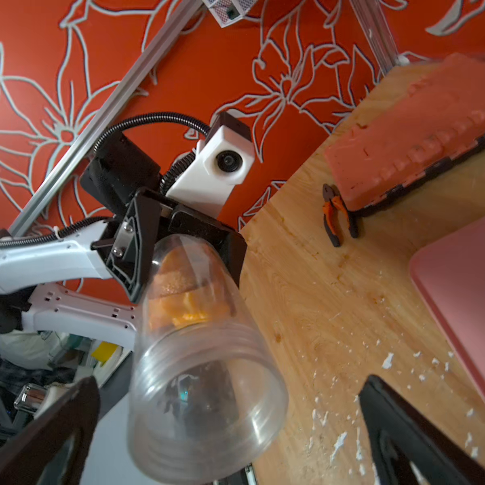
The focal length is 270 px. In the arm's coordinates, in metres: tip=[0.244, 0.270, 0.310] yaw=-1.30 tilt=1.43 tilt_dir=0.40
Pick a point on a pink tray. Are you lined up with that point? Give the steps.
Pink tray: at (477, 273)
Spot straight below the gripper: (268, 413)
Error right in the picture ~ 0.132 m
Error up in the picture ~ 0.185 m
Picture right, in the arm's axes = (cos(yaw), sin(yaw)) = (cos(-1.30), sin(-1.30)) = (0.267, -0.964)
Picture up, in the arm's axes = (-sin(yaw), cos(yaw)) = (0.964, 0.267)
Move = error right * picture right + error up * picture up = 0.132 * (0.267, -0.964) + 0.185 * (0.964, 0.267) = (0.214, -0.078) m
Target = tip + move = (0.244, 0.270) + (0.214, -0.078) = (0.458, 0.192) m
Distance to move = sqrt(0.214**2 + (-0.078)**2) = 0.228 m
Lined up (within 0.02 m)? 0.228 >= 0.02, so no
